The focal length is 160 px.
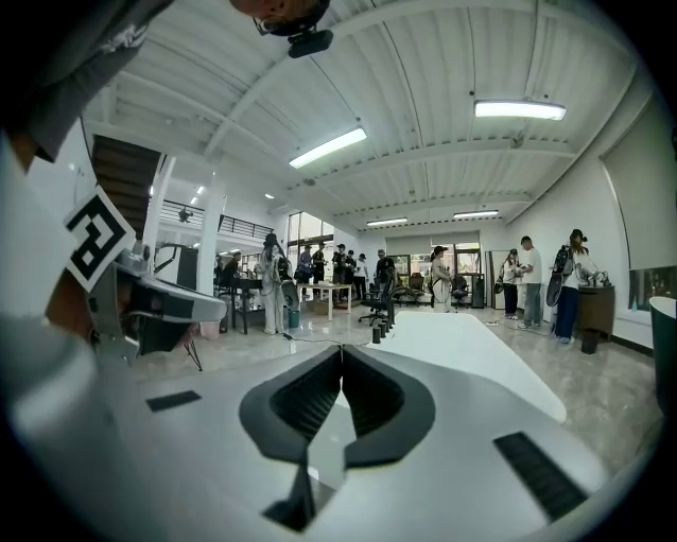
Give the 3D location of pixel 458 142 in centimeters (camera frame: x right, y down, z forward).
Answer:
(181.8, -193.2, 165.3)

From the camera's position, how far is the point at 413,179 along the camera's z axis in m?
2.89

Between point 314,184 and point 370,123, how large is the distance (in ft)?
4.51

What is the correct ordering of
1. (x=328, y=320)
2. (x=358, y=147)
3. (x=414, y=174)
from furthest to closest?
(x=328, y=320) → (x=414, y=174) → (x=358, y=147)

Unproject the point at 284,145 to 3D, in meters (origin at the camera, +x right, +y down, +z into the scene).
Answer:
(-0.867, -2.015, 2.105)

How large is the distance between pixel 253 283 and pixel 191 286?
1.16 meters

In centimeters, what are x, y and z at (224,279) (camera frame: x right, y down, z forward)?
(-312.9, 24.3, 385.1)

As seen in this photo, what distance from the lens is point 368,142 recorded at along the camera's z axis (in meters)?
2.04

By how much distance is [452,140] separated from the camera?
1.67 metres

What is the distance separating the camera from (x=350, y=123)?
169.3 centimetres

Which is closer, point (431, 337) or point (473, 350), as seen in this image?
point (473, 350)

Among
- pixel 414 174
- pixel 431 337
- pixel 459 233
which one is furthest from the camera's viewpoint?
pixel 459 233

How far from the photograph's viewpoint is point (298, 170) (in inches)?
109.77

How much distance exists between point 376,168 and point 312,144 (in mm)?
1121

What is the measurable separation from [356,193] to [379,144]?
5.383 ft

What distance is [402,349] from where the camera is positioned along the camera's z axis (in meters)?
0.78

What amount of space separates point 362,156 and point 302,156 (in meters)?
1.05

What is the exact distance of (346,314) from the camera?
411.4 cm

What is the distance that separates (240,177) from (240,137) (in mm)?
835

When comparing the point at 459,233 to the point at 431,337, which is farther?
the point at 459,233

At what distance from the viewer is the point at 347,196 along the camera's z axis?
3.85 meters

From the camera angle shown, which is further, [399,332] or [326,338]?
[326,338]

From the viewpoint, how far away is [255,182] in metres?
2.79
